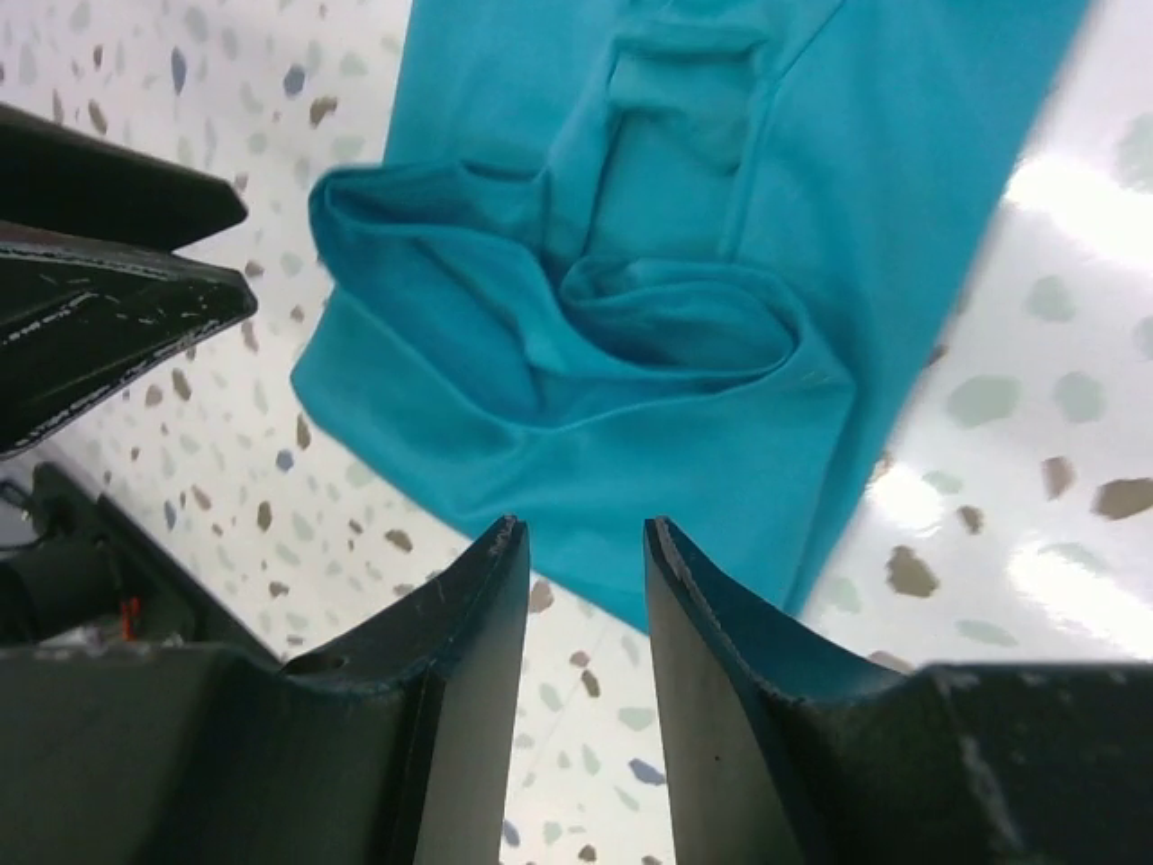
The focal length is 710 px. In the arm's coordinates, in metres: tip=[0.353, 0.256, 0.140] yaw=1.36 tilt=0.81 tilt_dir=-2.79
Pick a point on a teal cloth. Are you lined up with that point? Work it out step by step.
Teal cloth: at (651, 260)
Going straight down, the gripper lands at: (745, 433)
Offset right in the image ≈ -0.035 m
Offset up in the image ≈ 0.058 m
Image right, in the arm's axes = (cos(yaw), sin(yaw)) = (cos(1.36), sin(1.36)) = (0.209, 0.978)
Image up, in the arm's axes = (-sin(yaw), cos(yaw)) = (-0.978, 0.209)
Move = offset right × image right + offset up × image up = -0.035 × (0.209, 0.978) + 0.058 × (-0.978, 0.209) = (-0.064, -0.022) m
Target = tip + move = (0.353, 0.256) + (-0.064, -0.022) = (0.289, 0.234) m
Length of the move = √((-0.064)² + (-0.022)²) = 0.068 m
Lined up (within 0.02 m)? 0.068 ≥ 0.02, so no
